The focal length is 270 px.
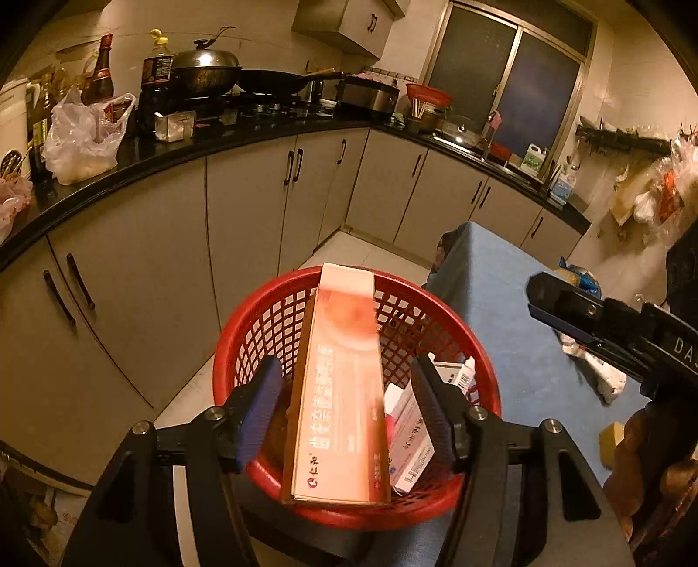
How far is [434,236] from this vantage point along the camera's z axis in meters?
1.575

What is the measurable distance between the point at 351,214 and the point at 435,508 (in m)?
1.742

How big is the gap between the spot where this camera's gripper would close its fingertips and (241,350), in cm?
9.4

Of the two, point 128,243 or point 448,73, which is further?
point 448,73

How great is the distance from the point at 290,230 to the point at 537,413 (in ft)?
3.510

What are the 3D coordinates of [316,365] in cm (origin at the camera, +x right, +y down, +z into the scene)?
(-1.6, 4.1, 14.2)

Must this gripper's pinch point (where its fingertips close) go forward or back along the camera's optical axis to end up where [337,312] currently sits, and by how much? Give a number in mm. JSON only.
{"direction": "forward", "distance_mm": 48}

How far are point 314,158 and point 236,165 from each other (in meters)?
0.446

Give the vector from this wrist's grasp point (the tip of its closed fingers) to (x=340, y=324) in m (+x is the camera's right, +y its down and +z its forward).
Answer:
(-0.004, -0.013, 0.038)

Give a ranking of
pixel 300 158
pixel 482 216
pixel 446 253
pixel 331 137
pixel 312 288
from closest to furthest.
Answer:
1. pixel 312 288
2. pixel 446 253
3. pixel 300 158
4. pixel 331 137
5. pixel 482 216

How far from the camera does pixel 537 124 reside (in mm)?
1313

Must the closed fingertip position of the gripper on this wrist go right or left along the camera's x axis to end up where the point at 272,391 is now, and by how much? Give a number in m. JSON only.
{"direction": "left", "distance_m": 0.029}

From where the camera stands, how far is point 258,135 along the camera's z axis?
1.990ft

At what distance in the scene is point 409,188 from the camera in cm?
146.6

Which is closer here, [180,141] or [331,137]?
[180,141]

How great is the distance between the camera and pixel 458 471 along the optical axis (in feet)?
0.197

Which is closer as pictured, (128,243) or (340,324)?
(340,324)

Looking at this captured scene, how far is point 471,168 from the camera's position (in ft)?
4.085

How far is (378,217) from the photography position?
5.461ft

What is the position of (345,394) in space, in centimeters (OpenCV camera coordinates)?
(-0.1, 5.5, 13.4)

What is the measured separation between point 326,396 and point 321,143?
1052mm

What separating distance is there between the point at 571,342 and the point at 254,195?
86.5 cm

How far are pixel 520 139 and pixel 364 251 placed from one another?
1487 millimetres

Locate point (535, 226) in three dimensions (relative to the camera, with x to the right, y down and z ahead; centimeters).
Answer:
(109.6, -37.3, 124.4)

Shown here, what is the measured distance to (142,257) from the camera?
1.462 feet

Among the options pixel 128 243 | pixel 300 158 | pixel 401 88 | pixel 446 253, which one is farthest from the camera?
pixel 401 88

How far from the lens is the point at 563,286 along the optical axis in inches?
4.10
